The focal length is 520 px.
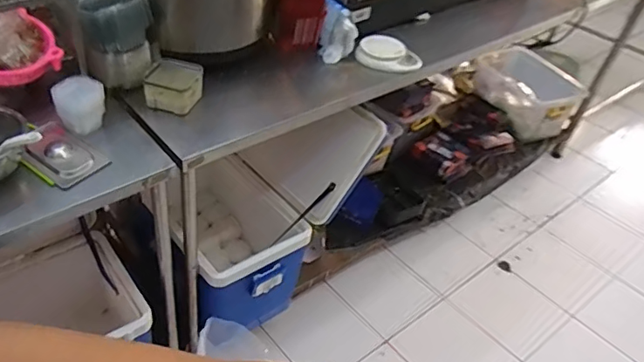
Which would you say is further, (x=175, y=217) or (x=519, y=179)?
(x=519, y=179)

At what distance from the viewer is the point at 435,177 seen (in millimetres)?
2049

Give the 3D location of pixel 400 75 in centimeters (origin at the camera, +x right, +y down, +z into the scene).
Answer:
(17.0, -24.2, 127.0)

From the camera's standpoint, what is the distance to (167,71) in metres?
1.064

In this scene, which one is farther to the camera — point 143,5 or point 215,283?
point 215,283

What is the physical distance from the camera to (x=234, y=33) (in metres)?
1.146

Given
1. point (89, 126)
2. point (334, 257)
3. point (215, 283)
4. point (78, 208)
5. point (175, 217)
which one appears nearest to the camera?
point (78, 208)

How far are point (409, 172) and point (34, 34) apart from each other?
1.374 metres

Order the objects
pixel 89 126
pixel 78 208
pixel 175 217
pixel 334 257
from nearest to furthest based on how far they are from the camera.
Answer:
pixel 78 208, pixel 89 126, pixel 175 217, pixel 334 257

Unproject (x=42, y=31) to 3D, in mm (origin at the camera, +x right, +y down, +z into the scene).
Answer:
(-578, -309, 1012)

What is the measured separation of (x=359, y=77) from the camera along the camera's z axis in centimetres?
127.5

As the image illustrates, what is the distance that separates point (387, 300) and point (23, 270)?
112.8 cm

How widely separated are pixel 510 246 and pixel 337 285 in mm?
703

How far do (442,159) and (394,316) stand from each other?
2.136ft

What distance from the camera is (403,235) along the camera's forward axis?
1.938m

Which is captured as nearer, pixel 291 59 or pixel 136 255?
pixel 291 59

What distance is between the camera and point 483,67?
7.822 feet

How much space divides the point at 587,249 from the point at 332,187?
1.215m

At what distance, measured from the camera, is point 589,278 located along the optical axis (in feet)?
6.550

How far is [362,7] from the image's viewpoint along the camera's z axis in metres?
1.331

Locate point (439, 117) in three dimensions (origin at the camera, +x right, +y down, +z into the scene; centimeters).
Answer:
(44.7, -24.9, 219.9)

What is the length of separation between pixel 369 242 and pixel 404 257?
0.131 metres

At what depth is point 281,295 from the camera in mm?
1384
